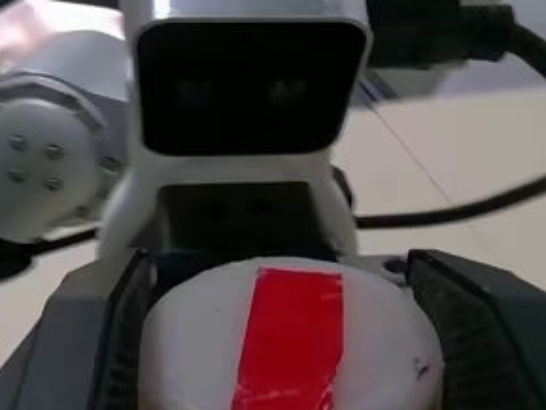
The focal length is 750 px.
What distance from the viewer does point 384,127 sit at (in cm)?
70.0

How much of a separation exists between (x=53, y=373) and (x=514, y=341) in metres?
0.044

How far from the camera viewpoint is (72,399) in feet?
0.210

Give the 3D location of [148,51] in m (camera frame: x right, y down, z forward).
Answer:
(-0.021, -0.026, 0.124)

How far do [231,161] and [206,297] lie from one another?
6.6 cm

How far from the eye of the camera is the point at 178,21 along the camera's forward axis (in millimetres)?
118

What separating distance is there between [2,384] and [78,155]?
0.187 meters

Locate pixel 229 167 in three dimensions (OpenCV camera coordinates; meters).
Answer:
(-0.009, -0.008, 0.157)

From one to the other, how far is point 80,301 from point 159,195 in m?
0.081

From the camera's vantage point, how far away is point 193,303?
0.092 metres

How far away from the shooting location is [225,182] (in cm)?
15.9

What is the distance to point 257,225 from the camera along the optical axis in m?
0.157

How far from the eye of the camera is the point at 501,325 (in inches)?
3.03

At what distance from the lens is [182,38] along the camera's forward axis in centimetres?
12.1

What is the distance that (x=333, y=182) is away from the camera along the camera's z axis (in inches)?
6.55

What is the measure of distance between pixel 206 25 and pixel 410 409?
6.8 centimetres

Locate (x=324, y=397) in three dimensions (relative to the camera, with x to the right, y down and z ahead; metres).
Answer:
(0.005, 0.020, 0.079)
